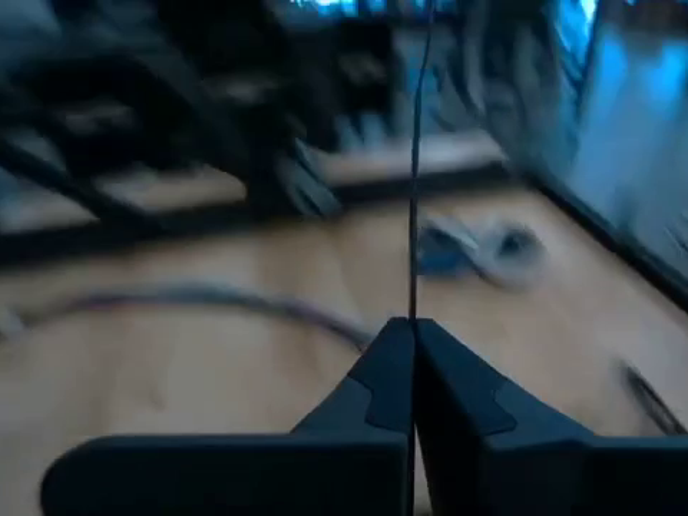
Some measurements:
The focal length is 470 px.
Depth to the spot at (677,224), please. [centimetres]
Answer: roughly 202.7 cm
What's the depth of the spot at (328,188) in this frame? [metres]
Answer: roughly 0.608 m
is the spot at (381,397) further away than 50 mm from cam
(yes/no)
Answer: yes
